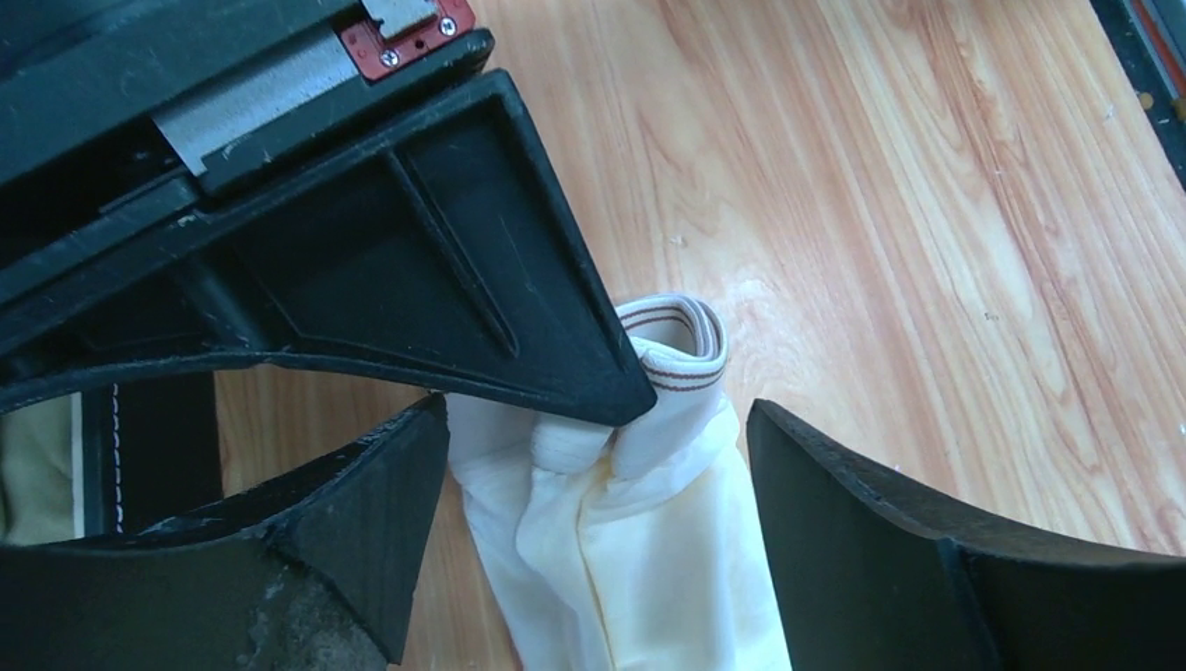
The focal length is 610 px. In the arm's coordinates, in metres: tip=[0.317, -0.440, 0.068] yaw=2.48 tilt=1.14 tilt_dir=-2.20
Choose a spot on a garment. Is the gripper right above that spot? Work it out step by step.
Garment: at (611, 513)
Going straight down, the gripper lands at: (598, 411)
Gap right in the image ≈ 0.003 m
Gap up in the image ≈ -0.025 m
Image right, in the arm's axes = (cos(yaw), sin(yaw)) = (cos(2.48), sin(2.48)) = (-0.789, 0.614)
Image up, in the arm's axes = (-sin(yaw), cos(yaw)) = (-0.614, -0.789)
Move = gap right · image right + gap up · image up = 0.003 · (-0.789, 0.614) + (-0.025) · (-0.614, -0.789) = (0.013, 0.022) m
Goal = tip + move = (0.317, -0.440) + (0.013, 0.022) = (0.330, -0.418) m
Distance to move = √(0.013² + 0.022²) = 0.026 m
Lined up (within 0.02 m)? 0.026 ≥ 0.02, so no
